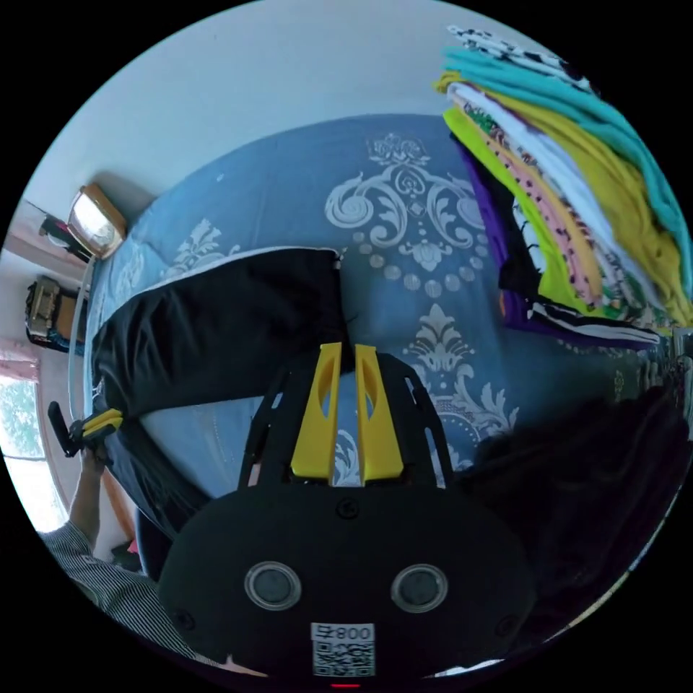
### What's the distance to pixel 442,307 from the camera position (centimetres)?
It's 17.4 cm away.

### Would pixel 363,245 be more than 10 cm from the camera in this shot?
Yes

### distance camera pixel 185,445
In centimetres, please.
Maybe 21.5 cm.

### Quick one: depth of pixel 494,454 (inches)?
5.9 in.

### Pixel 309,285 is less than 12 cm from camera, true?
No

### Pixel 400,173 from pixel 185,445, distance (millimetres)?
Best guess: 476 mm.

